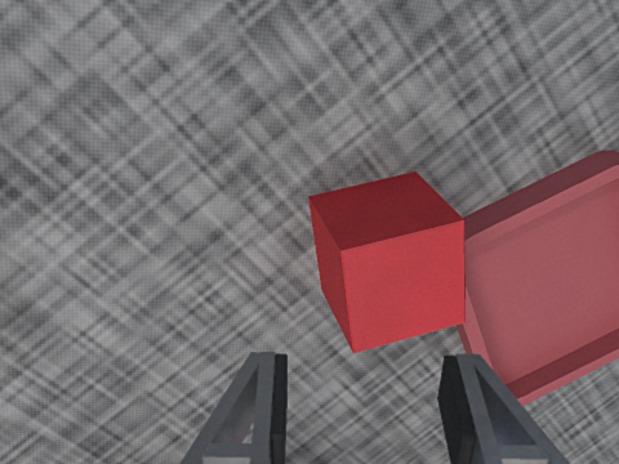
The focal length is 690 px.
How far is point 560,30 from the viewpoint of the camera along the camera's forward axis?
0.25 m

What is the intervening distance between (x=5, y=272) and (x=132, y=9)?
0.10 m

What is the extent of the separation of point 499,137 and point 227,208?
0.11 m

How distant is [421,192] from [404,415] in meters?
0.13

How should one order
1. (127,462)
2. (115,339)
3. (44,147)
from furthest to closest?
(127,462) > (115,339) > (44,147)

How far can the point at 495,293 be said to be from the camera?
0.977 feet

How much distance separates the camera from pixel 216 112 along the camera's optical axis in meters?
0.23

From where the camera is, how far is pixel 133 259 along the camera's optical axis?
0.818 ft

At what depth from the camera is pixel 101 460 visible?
0.949ft

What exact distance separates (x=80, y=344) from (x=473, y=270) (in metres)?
0.16

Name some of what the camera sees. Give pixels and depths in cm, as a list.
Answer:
- block [390,259]: 22.5 cm
- tray [564,275]: 30.3 cm

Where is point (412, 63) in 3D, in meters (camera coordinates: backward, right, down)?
(-0.241, 0.036, -0.059)

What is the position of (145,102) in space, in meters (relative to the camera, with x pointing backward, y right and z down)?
(-0.224, -0.053, -0.042)

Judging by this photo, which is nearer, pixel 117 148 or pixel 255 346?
pixel 117 148

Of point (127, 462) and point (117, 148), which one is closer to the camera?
point (117, 148)

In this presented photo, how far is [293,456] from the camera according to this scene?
31.7 cm

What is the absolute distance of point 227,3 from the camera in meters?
0.22

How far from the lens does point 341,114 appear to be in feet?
0.80
